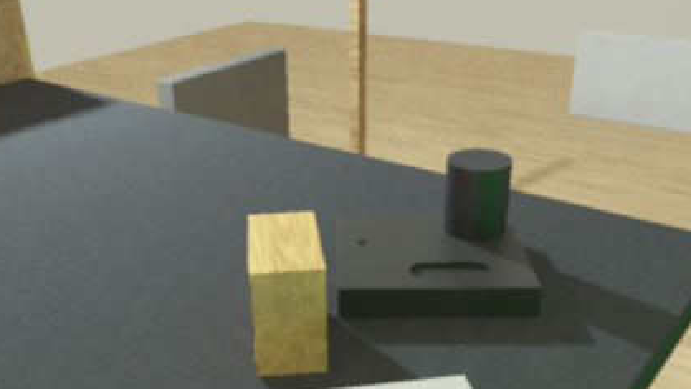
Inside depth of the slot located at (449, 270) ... 0.004 meters
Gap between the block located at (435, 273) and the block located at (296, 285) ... 0.014 meters
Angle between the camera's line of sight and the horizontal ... 23°
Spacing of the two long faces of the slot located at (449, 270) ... 0.026 meters
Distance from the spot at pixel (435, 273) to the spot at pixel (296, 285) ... 0.141 meters
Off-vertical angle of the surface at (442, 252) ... 90°
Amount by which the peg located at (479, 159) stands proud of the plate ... 0.059 meters
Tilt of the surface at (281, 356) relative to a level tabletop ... 90°
